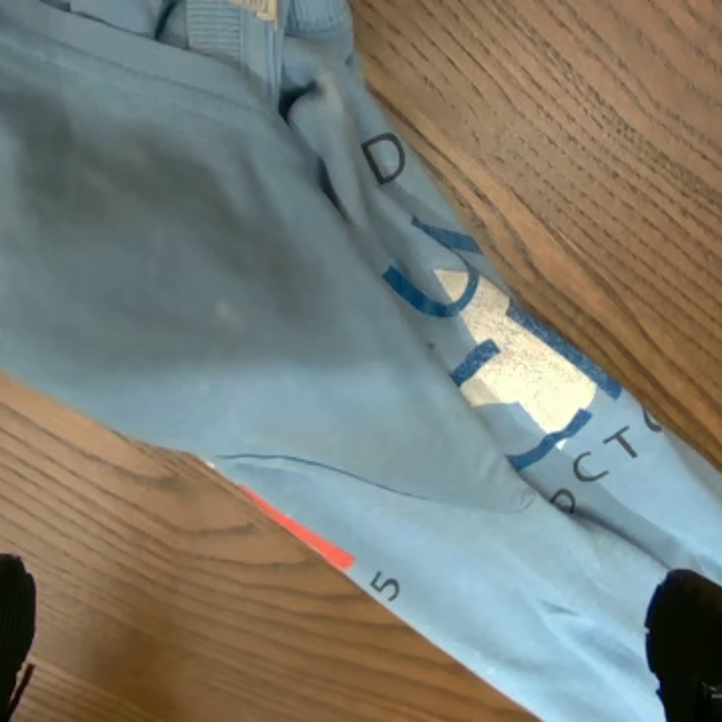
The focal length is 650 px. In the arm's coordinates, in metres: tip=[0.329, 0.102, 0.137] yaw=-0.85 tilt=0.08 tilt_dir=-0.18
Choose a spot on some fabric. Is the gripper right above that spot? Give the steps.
Fabric: at (135, 173)
Going straight down, the gripper lands at: (318, 299)
Offset right in the picture ≈ -0.058 m
Offset up in the picture ≈ 0.042 m
Picture right, in the arm's axes = (cos(yaw), sin(yaw)) = (cos(-0.85), sin(-0.85)) = (0.660, -0.751)
Picture up, in the arm's axes = (-sin(yaw), cos(yaw)) = (0.751, 0.660)
Move = offset right · picture right + offset up · picture up = -0.058 · (0.660, -0.751) + 0.042 · (0.751, 0.660) = (-0.007, 0.071) m
Goal = tip + move = (0.329, 0.102) + (-0.007, 0.071) = (0.322, 0.173) m
Distance to move = √((-0.007)² + 0.071²) = 0.071 m
Lined up (within 0.02 m)? 0.071 ≥ 0.02, so no
